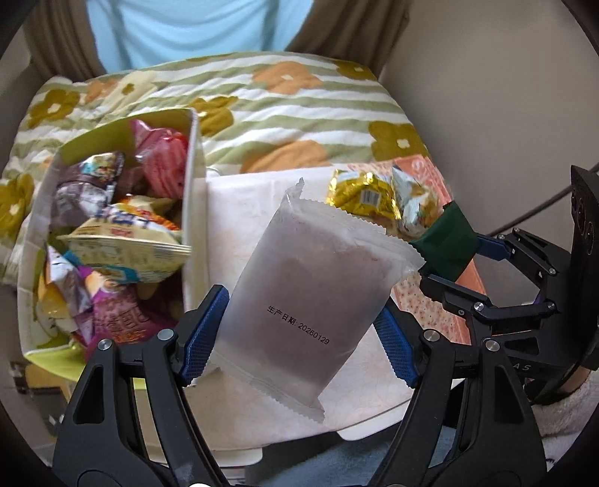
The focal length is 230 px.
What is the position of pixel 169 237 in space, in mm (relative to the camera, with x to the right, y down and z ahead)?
(-103, 5, 162)

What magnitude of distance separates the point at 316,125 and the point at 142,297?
723 mm

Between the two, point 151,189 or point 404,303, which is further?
point 404,303

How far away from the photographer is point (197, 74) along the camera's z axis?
78.3cm

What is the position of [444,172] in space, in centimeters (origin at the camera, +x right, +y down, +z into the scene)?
(63.3, -25.8, 83.5)

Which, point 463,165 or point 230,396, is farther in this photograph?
point 463,165

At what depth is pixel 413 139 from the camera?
0.779 m

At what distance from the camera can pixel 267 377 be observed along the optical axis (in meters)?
0.100

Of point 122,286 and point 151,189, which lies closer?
point 122,286

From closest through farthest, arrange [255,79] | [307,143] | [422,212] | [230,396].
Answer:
[230,396] → [422,212] → [307,143] → [255,79]

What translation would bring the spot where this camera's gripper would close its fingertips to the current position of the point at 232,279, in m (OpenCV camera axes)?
(-0.085, 0.025, 0.148)

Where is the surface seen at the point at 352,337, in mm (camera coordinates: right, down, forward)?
(25, 50, 99)

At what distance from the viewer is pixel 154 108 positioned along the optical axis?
68.3 cm

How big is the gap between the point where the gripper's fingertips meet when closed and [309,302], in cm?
3.1

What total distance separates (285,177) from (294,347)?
12.69 inches

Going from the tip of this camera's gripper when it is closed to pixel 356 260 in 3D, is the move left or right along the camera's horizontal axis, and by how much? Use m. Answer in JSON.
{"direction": "right", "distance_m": 0.026}

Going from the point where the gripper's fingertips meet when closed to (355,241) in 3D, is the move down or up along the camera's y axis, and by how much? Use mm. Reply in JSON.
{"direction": "up", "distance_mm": 30}

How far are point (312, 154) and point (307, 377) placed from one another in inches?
25.06

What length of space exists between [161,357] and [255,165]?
61.2 cm

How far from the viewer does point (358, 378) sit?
0.764ft

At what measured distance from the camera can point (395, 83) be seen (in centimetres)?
103.7

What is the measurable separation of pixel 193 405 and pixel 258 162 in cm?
59.4

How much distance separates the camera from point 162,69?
0.738 meters

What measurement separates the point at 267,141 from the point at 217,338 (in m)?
0.636

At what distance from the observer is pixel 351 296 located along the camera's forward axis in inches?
3.91

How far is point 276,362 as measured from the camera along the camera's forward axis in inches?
3.94

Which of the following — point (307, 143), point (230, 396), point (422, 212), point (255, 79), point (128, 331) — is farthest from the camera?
point (255, 79)
